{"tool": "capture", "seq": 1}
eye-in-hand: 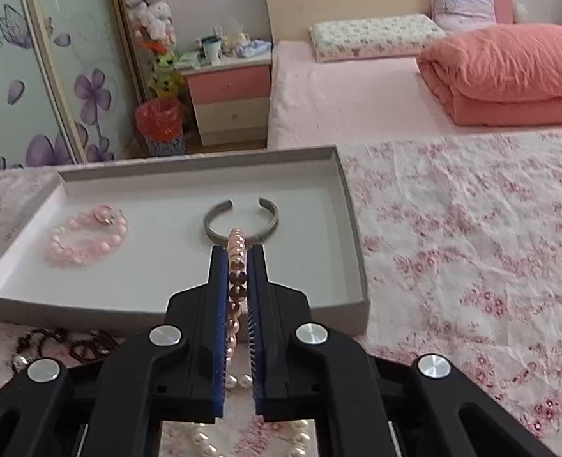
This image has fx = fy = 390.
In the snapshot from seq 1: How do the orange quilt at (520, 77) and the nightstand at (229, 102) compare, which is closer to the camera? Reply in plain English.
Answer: The orange quilt, it seems.
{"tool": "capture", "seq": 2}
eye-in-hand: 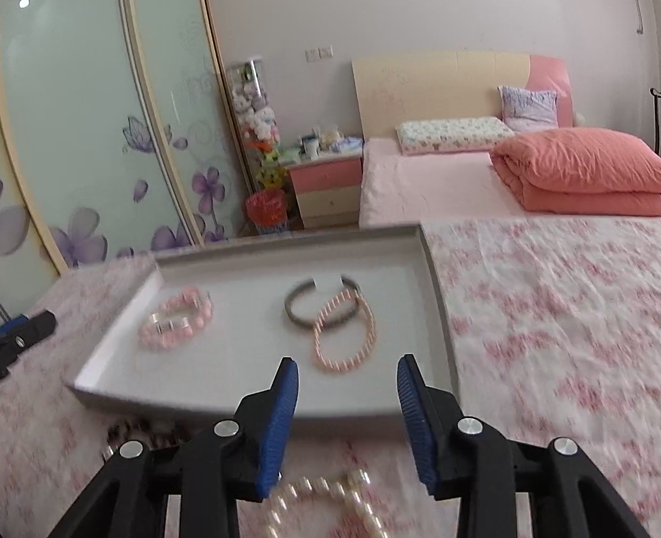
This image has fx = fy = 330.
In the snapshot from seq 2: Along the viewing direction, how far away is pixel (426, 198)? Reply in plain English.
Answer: It's 117.2 cm away.
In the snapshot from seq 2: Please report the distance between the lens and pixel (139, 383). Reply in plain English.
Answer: That's 24.6 cm.
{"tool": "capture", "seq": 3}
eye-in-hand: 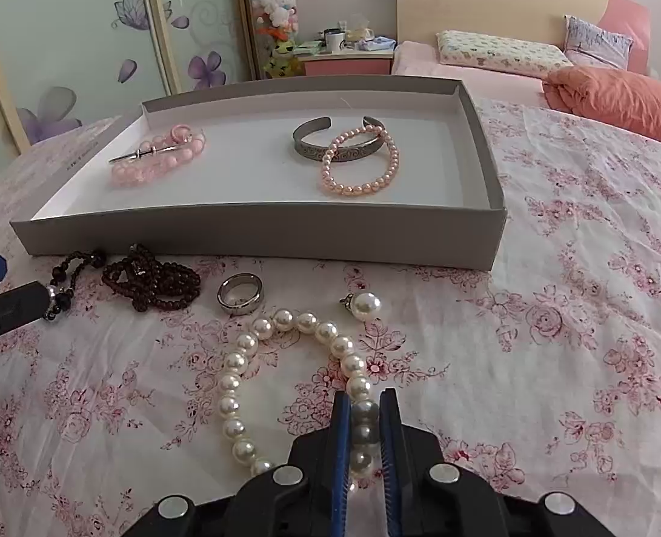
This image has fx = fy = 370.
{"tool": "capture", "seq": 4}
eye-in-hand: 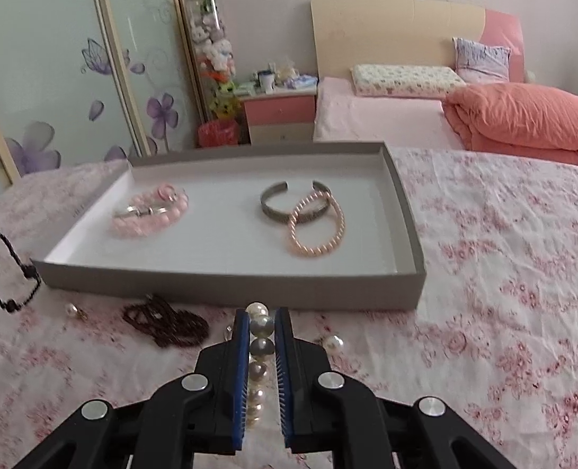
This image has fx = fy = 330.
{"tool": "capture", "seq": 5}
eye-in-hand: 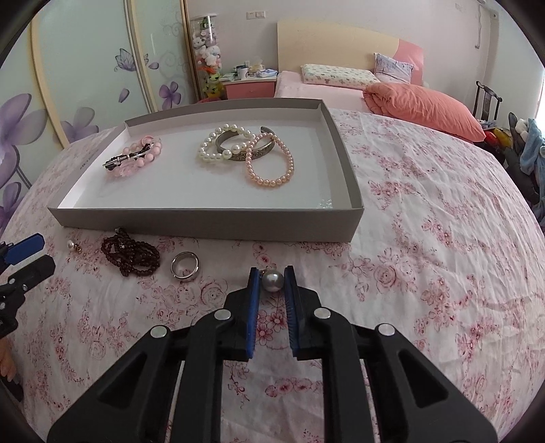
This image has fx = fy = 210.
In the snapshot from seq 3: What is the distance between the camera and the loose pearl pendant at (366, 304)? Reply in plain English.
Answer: Approximately 15.1 cm.
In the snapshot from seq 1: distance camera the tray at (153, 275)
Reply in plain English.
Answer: Estimated at 31.8 cm.
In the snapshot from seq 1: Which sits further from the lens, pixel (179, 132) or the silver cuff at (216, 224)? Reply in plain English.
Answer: I'd go with pixel (179, 132).
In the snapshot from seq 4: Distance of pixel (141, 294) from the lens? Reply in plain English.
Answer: It's 22.8 cm away.
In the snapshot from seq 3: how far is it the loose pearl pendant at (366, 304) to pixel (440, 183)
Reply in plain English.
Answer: Somewhere around 11.0 cm.
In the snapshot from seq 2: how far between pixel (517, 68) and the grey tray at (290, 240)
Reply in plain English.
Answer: I get 216.8 cm.
